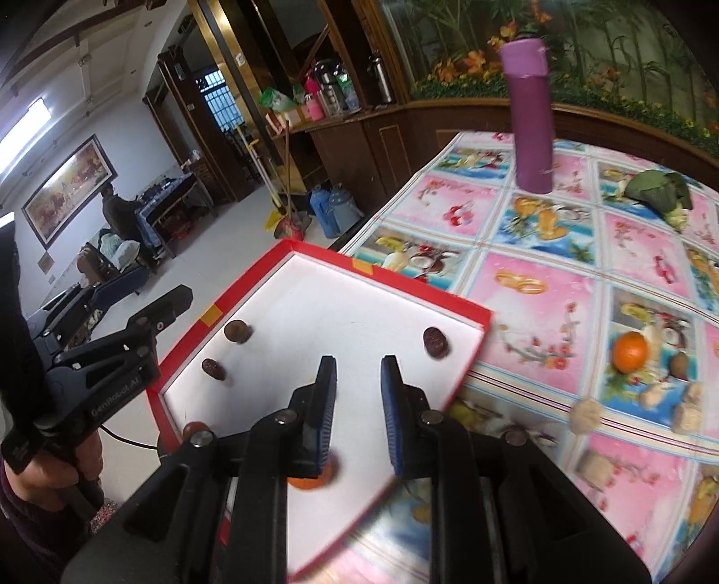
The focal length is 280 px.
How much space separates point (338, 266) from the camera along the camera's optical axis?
0.999 feet

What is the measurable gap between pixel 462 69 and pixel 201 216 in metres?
3.932

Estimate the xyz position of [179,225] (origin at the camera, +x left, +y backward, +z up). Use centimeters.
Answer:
(257.9, -336.6, 104.1)

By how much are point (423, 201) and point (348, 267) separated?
16.8cm

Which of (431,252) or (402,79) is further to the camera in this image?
(402,79)

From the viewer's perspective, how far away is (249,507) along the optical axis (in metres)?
0.041

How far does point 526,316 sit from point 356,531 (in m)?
0.219

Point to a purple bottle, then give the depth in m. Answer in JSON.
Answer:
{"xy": [530, 115], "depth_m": 0.243}

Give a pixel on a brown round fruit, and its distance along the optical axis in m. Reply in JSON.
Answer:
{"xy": [237, 331], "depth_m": 0.268}

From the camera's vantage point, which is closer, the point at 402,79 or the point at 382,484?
the point at 382,484

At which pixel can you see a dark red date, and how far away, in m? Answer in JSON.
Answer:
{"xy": [214, 369], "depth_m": 0.250}

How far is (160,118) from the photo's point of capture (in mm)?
2985

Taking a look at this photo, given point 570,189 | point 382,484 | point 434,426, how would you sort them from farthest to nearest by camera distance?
point 570,189, point 382,484, point 434,426

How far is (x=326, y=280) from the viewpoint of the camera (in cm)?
30.7

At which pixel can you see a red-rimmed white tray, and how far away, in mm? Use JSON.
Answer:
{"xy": [396, 281], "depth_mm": 254}

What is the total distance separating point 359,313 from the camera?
0.262m

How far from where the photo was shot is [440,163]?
0.438 metres

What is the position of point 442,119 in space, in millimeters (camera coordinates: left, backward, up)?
(-416, -1091, 855)

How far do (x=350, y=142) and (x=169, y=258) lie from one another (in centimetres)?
286.9

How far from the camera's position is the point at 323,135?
4.681ft

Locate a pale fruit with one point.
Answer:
[587,416]

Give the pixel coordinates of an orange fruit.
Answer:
(310, 483)

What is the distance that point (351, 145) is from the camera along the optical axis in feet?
4.500
